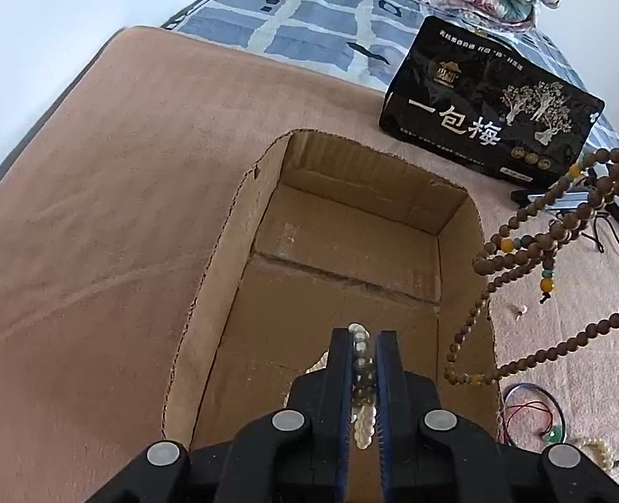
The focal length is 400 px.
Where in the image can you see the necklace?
[548, 238]

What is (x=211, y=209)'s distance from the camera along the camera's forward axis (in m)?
0.318

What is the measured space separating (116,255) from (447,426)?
0.264 m

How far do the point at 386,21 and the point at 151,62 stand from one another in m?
0.514

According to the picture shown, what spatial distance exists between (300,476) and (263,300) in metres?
0.212

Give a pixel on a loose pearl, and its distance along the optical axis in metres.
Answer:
[519,311], 0.333 metres

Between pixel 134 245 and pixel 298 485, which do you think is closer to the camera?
pixel 298 485

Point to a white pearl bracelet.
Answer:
[359,350]

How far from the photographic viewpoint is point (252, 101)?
1.359 ft

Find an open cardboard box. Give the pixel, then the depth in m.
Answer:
(230, 259), 0.252 m

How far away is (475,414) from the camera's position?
217 millimetres

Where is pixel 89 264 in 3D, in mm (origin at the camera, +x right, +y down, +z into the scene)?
(-162, 11, 263)

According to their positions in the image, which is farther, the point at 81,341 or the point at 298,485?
the point at 81,341

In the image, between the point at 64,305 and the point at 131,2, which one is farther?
the point at 131,2

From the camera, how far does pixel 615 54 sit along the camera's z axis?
1194 mm

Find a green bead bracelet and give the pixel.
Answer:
[597, 447]

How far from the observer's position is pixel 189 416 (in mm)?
205

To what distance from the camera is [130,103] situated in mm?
366

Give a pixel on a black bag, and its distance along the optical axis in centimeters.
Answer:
(490,122), 39.3 centimeters

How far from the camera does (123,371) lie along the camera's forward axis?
228 millimetres

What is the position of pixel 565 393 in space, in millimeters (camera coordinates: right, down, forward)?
(226, 131, 292)

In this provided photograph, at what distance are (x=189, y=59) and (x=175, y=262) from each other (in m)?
0.277

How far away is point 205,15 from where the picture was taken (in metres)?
0.552
